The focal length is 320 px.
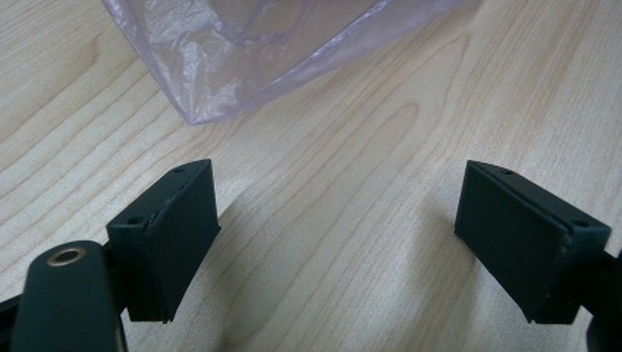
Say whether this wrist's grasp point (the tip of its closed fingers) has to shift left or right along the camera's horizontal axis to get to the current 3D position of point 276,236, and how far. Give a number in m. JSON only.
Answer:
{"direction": "left", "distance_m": 0.020}

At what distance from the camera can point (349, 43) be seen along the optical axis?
129 millimetres

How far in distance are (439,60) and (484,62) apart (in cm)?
1.9

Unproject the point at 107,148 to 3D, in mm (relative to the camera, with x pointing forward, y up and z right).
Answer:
(115, 10, -74)

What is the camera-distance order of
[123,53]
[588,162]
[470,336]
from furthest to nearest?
[123,53] > [588,162] > [470,336]

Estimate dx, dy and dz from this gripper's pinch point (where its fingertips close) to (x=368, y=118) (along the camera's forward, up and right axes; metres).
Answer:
(0.007, 0.029, 0.012)

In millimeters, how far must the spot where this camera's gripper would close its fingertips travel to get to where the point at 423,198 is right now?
29

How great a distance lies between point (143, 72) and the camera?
12.7 centimetres

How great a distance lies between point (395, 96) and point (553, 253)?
81 mm

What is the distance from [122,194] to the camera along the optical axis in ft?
0.353

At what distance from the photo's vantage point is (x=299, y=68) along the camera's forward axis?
12.2 centimetres

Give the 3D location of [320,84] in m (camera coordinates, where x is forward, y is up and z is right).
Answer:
(0.128, 0.037, 0.004)

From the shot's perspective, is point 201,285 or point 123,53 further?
point 123,53

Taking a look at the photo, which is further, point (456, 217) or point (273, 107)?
point (273, 107)

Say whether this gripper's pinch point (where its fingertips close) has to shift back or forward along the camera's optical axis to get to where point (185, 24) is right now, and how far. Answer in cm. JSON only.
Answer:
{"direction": "forward", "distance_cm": 2.1}

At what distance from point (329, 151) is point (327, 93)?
0.089 ft

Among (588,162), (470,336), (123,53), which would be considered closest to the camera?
(470,336)

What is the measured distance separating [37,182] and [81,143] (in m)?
0.019

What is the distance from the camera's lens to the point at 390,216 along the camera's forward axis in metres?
0.103

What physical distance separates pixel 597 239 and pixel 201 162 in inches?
3.48

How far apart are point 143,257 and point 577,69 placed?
17.0 centimetres

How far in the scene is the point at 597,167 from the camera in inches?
4.35

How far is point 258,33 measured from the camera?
0.435 feet

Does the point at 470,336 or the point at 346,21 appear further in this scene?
the point at 346,21

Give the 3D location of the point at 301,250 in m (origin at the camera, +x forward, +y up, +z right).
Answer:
(0.099, -0.023, -0.003)

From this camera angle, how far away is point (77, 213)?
0.105m

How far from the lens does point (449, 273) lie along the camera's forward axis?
0.095 metres
